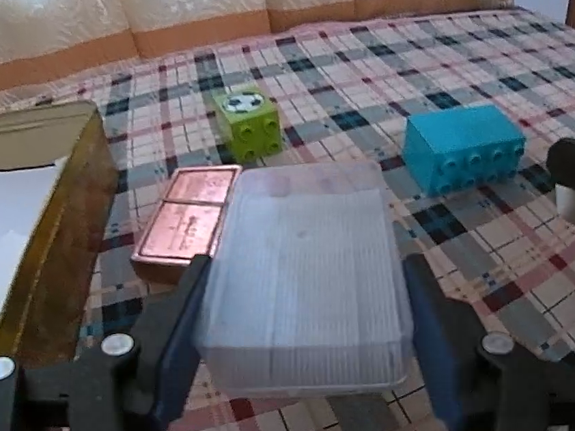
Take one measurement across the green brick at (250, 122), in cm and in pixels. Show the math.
Actual size ≈ 3.1 cm
Endpoints: (229, 129), (278, 114)
Size in pixels = sqrt((278 - 229)^2 + (129 - 114)^2) = 51 px
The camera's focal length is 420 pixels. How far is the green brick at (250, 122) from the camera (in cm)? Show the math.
Distance from the camera = focal length * actual size / size in pixels = 420 * 3.1 / 51 = 25.5 cm
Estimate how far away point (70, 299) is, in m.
0.16
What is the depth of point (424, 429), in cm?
12.5
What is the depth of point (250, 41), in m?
0.42
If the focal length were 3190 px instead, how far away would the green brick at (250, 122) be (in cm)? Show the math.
Distance from the camera = focal length * actual size / size in pixels = 3190 * 3.1 / 51 = 193.9 cm
